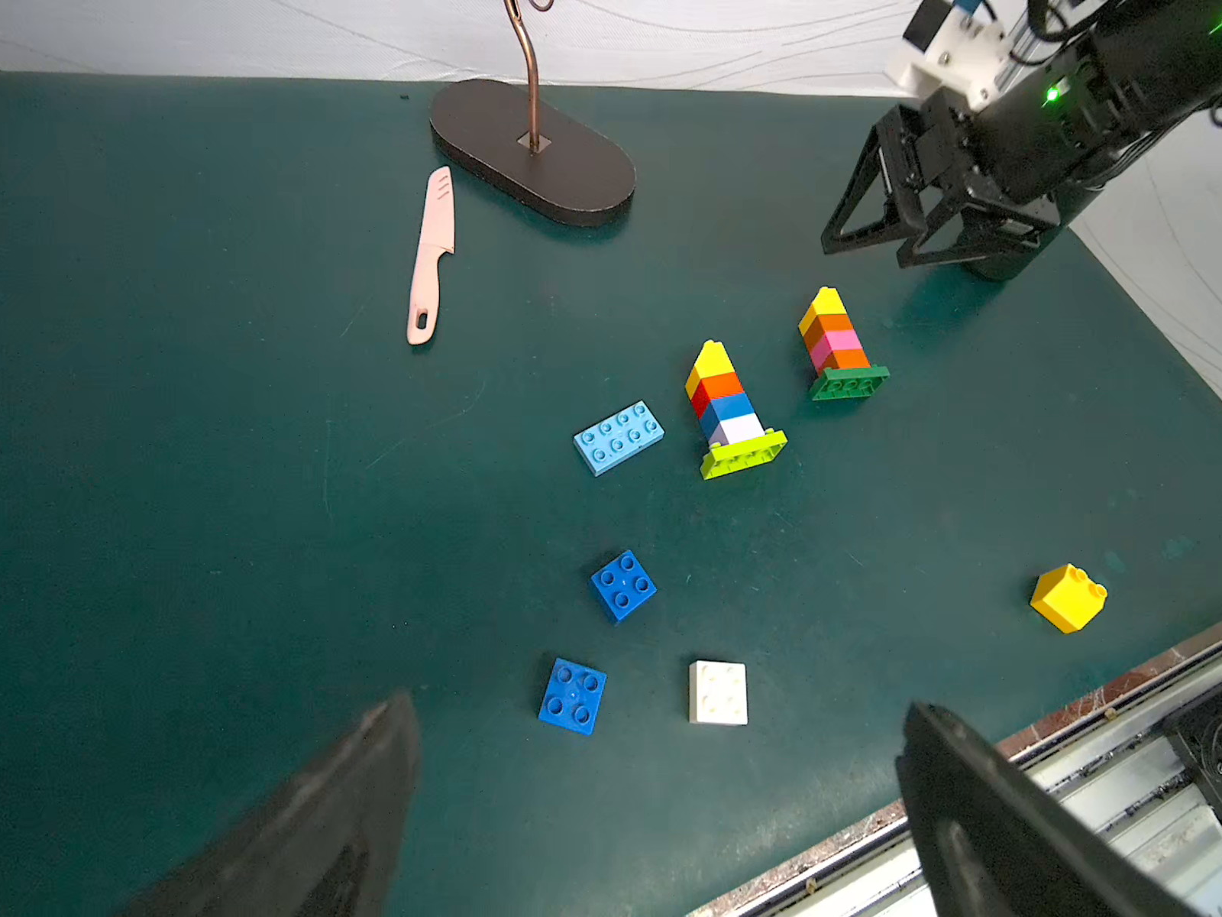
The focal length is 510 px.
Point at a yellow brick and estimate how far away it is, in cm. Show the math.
Pixel: (1068, 597)
Edge pixels: (1048, 619), (1086, 574)
Size in the image = sqrt((1086 - 1048)^2 + (619 - 574)^2) = 59 px
True size ≈ 4.2 cm
Distance from the camera = focal length * true size / size in the image = 510 * 4.2 / 59 = 36.3 cm
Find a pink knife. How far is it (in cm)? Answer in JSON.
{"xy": [436, 234], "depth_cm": 44.9}
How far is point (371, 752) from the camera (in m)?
0.084
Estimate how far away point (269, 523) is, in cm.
32.2
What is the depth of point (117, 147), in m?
0.428
